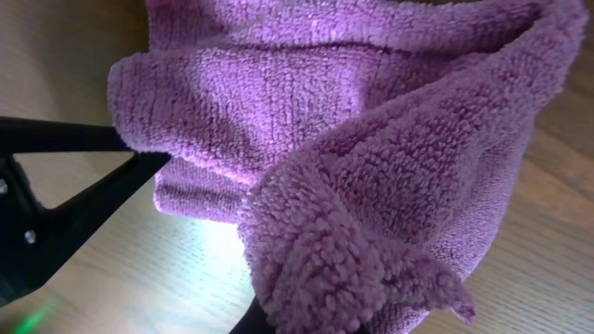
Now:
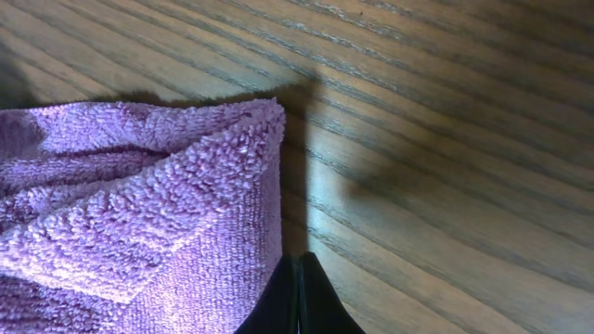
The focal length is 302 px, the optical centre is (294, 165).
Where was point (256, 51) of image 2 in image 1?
out of view
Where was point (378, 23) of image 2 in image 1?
out of view
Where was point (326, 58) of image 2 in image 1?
out of view
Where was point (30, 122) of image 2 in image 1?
[191, 7]
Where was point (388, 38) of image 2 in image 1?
out of view
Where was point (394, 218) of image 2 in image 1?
[568, 103]
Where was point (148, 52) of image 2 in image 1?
out of view
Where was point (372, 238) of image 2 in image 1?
[540, 124]
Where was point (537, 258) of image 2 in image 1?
out of view
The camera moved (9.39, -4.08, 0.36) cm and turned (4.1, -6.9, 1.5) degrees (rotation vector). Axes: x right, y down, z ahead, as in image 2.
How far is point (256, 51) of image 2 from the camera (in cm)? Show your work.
In image 1: out of view, so can't triangulate
Depth by eye: about 10.4 cm
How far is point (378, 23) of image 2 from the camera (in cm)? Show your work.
In image 1: out of view, so can't triangulate
Depth by eye: about 9.1 cm
